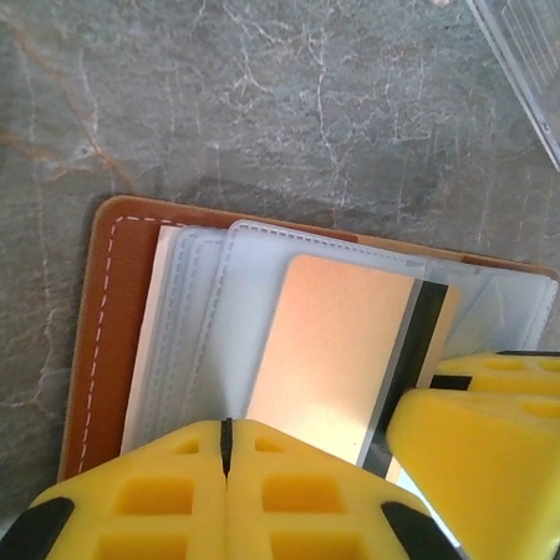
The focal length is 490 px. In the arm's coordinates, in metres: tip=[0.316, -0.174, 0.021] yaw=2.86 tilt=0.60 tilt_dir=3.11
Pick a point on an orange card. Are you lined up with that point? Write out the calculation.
Orange card: at (331, 351)
Where the gripper would land if it went straight down: (196, 417)
Gap right in the picture ≈ 0.027 m
Gap up in the picture ≈ 0.012 m
Picture right, in the arm's axes = (cos(yaw), sin(yaw)) = (cos(2.86), sin(2.86)) = (-0.961, 0.278)
Picture up, in the arm's axes = (-sin(yaw), cos(yaw)) = (-0.278, -0.961)
Move = gap right × picture right + gap up × picture up = 0.027 × (-0.961, 0.278) + 0.012 × (-0.278, -0.961) = (-0.029, -0.004) m
Target = tip + move = (0.316, -0.174) + (-0.029, -0.004) = (0.287, -0.178) m
Distance to move = √((-0.029)² + (-0.004)²) = 0.029 m
Lined up (within 0.02 m)? 0.029 ≥ 0.02, so no
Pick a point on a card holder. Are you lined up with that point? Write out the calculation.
Card holder: at (107, 339)
Where the gripper would land if it went straight down: (196, 417)
Gap right in the picture ≈ -0.019 m
Gap up in the picture ≈ 0.025 m
Picture right, in the arm's axes = (cos(yaw), sin(yaw)) = (cos(2.86), sin(2.86)) = (-0.961, 0.278)
Picture up, in the arm's axes = (-sin(yaw), cos(yaw)) = (-0.278, -0.961)
Move = gap right × picture right + gap up × picture up = -0.019 × (-0.961, 0.278) + 0.025 × (-0.278, -0.961) = (0.011, -0.029) m
Target = tip + move = (0.316, -0.174) + (0.011, -0.029) = (0.327, -0.203) m
Distance to move = √(0.011² + (-0.029)²) = 0.031 m
Lined up (within 0.02 m)? 0.031 ≥ 0.02, so no
